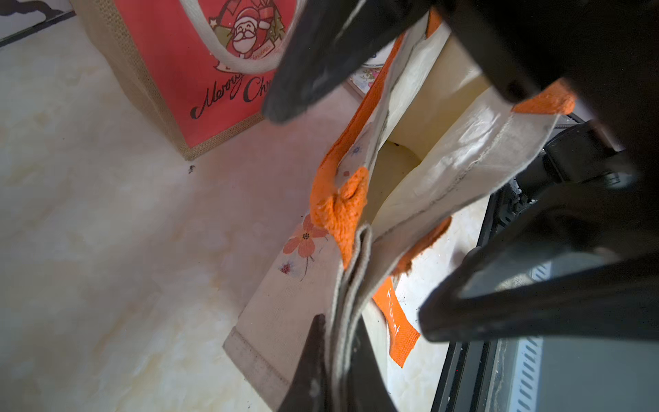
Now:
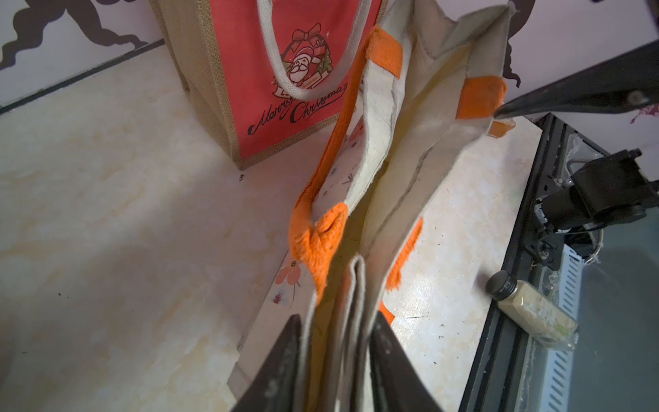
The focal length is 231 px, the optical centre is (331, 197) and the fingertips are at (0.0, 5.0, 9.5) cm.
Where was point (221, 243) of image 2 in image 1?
[171, 246]
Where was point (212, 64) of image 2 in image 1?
[112, 28]
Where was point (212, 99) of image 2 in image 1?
[133, 76]
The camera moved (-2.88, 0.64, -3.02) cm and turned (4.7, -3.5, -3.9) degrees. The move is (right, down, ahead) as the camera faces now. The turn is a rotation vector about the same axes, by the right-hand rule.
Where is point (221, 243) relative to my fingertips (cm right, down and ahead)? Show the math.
Same point in image 1: (171, 246)
Lens distortion: small
Corrected for the turn = (171, 246) rotated by (-4.7, 3.5, 3.9) degrees = (185, 253)
Parallax in x = 185 − 221 = -36 px
Pixels from centre = 185 − 331 = -146 px
Depth = (focal length × move right − pixels from centre × move ahead) ÷ parallax = (231 × (-2.88) − (-146) × (-3.02)) ÷ (-36) = (-665.28 − 440.92) ÷ (-36) = -1106.2 ÷ (-36) = 30.7 cm
Right of the camera ≈ -14.8 cm
Down from the camera ≈ 5.8 cm
Offset = (right, down, depth) − fingertips = (-14.8, 5.8, 30.7) − (0.0, 5.0, 9.5) = (-14.8, 0.8, 21.2) cm
Is that point where the fingertips would close? no
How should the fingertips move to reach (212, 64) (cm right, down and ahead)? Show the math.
Same point in image 1: (112, 28)
Lens distortion: small
Corrected for the turn = (112, 28) rotated by (-4.7, 3.5, 3.9) degrees = (158, 51)
Parallax in x = 158 − 212 = -54 px
Pixels from centre = 158 − 331 = -173 px
Depth = (focal length × move right − pixels from centre × move ahead) ÷ parallax = (231 × (-2.88) − (-173) × (-3.02)) ÷ (-54) = (-665.28 − 522.46) ÷ (-54) = -1187.74 ÷ (-54) = 22.0 cm
Right of the camera ≈ -11.4 cm
Down from the camera ≈ -11.9 cm
Offset = (right, down, depth) − fingertips = (-11.4, -11.9, 22.0) − (0.0, 5.0, 9.5) = (-11.4, -16.9, 12.5) cm
Is that point where the fingertips would close? no
